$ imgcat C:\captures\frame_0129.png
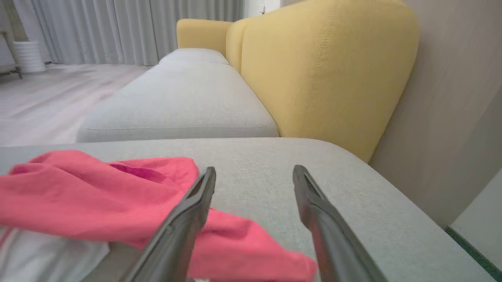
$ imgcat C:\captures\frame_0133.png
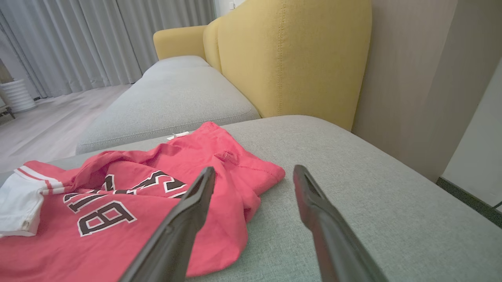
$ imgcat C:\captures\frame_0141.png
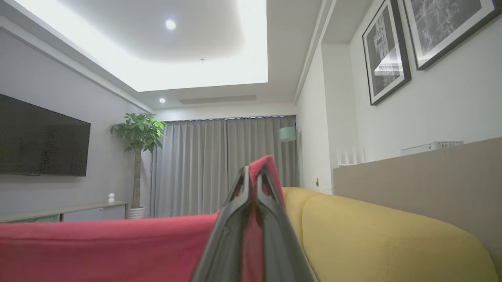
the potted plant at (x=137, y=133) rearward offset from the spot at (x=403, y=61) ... 1.96 metres
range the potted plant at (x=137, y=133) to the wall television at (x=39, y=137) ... 1.23 metres
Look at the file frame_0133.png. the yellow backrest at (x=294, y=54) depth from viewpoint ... 0.50 metres
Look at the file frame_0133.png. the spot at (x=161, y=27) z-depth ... 2.87 metres
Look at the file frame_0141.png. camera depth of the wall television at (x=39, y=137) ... 1.88 metres
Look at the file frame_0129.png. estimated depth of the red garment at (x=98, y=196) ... 0.14 metres
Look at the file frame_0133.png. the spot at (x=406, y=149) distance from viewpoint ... 0.54 metres
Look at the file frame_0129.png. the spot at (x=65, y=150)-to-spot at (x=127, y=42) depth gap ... 2.68 metres
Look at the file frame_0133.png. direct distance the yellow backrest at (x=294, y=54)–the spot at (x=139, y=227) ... 0.51 metres
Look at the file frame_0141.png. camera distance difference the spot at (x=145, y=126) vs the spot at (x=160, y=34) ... 0.87 metres
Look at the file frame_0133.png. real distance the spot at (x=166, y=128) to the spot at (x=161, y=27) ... 3.20 metres
